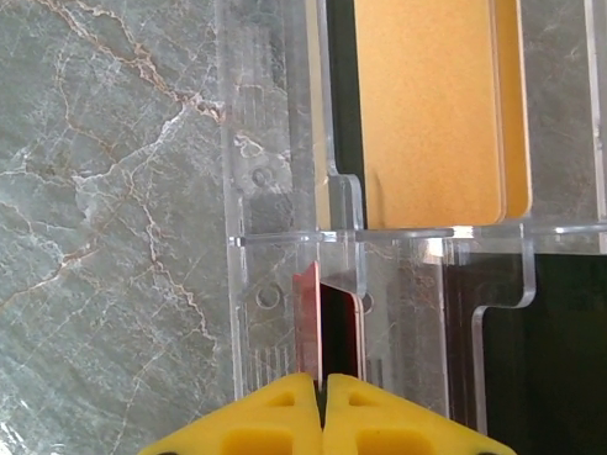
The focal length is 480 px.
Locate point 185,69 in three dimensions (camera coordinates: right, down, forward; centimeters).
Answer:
(-3.6, -4.9, 14.9)

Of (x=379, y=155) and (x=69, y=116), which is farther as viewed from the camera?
(x=69, y=116)

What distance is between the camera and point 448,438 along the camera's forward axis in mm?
67

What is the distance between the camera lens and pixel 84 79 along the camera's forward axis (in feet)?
0.481

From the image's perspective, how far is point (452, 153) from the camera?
9.1 centimetres

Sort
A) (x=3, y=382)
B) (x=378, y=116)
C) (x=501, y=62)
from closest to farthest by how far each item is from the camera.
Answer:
(x=501, y=62), (x=378, y=116), (x=3, y=382)

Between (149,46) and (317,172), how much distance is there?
0.210 feet

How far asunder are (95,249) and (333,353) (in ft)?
0.277

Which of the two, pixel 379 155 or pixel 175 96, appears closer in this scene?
pixel 379 155

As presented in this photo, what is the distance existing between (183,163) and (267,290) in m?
0.047

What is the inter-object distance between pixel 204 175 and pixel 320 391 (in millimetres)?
85

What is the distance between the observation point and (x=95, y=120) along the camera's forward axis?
0.482 feet

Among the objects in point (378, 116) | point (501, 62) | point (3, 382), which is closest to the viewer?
point (501, 62)

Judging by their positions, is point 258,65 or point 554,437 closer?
point 554,437

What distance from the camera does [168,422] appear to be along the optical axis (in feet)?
0.488

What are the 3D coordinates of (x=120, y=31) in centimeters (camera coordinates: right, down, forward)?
(-5.6, -6.0, 14.7)

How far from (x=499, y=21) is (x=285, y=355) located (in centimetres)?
11.1

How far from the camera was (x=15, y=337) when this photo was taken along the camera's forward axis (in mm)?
145

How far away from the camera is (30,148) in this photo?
0.477 feet

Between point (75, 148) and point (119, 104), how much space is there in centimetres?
1.8

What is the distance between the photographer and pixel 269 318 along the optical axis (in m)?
0.151

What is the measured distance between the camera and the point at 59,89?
146 millimetres

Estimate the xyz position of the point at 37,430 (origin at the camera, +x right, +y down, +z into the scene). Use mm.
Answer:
(-78, 60, 146)
